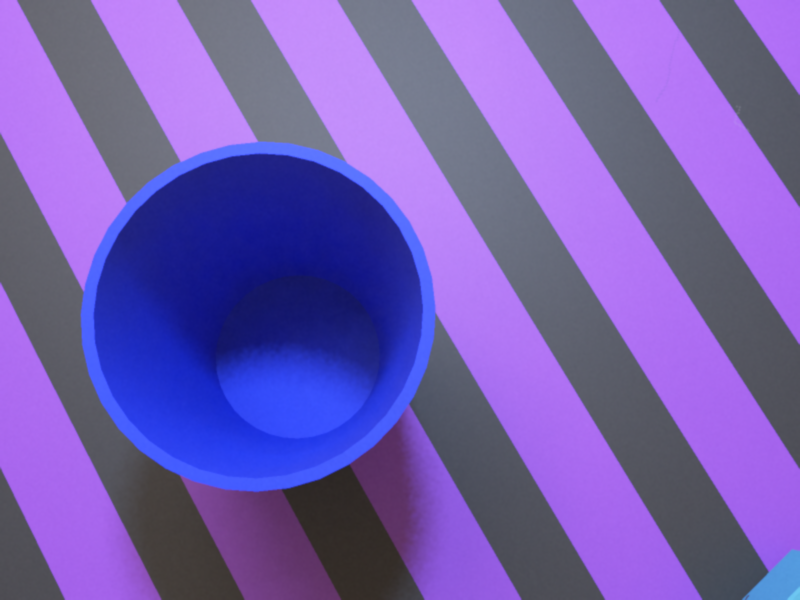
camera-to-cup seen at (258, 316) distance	12.6 inches
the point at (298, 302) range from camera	12.6 inches
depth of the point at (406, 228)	9.3 inches
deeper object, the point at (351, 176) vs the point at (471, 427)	The point at (471, 427)
